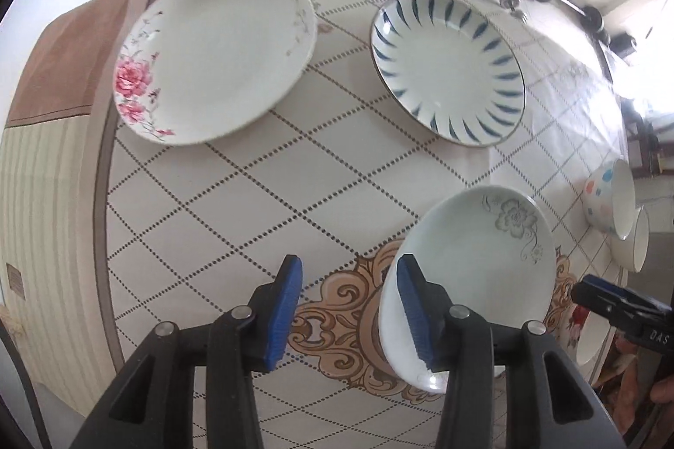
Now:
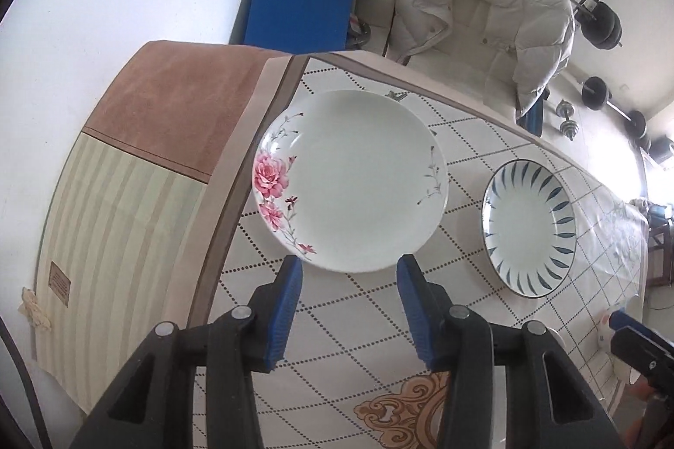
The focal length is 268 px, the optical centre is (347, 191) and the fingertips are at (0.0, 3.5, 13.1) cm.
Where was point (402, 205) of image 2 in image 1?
[268, 61]
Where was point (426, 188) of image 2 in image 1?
[294, 36]
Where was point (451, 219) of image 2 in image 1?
[339, 66]
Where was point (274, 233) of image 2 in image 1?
[132, 126]
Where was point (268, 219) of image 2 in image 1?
[127, 115]
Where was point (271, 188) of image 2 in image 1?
[135, 88]
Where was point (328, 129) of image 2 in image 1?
[186, 16]
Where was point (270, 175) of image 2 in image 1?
[133, 77]
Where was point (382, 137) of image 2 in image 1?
[241, 4]
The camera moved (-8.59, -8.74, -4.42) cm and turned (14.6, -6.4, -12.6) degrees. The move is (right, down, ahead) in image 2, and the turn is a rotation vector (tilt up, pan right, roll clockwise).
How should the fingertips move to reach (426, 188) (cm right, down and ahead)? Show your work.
In image 1: (294, 36)
Lens distortion: too large to triangulate
Estimated depth ~ 29.1 cm
Right of the camera ~ 8.8 cm
Down from the camera ~ -0.3 cm
From the fingertips = (right, down, depth) - fingertips = (8.8, -0.3, 29.1) - (0.0, 3.5, 13.1) = (8.8, -3.8, 16.0) cm
Between the fingers? no
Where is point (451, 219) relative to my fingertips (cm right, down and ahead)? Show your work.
In image 1: (339, 66)
Lens distortion: too large to triangulate
Estimated depth ~ 30.5 cm
Right of the camera ~ 12.6 cm
Down from the camera ~ 3.4 cm
From the fingertips = (right, down, depth) - fingertips = (12.6, 3.4, 30.5) - (0.0, 3.5, 13.1) = (12.6, -0.1, 17.4) cm
Between the fingers? no
